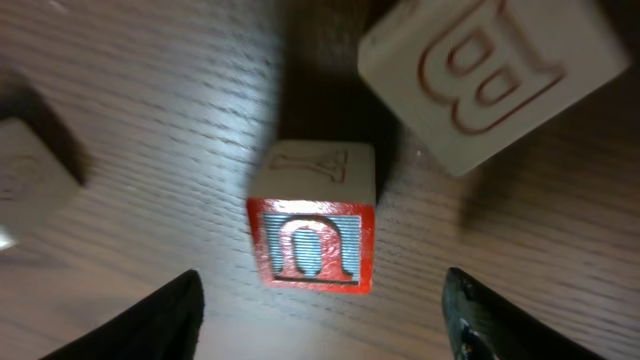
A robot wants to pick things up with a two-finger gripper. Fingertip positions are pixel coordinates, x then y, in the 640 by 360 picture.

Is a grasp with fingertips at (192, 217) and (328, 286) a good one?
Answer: No

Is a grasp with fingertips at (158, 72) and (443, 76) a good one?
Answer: No

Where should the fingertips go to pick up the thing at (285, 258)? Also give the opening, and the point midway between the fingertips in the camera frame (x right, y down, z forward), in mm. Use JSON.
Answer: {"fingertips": [[240, 191], [413, 201]], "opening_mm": 52, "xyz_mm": [2, 5, 97]}

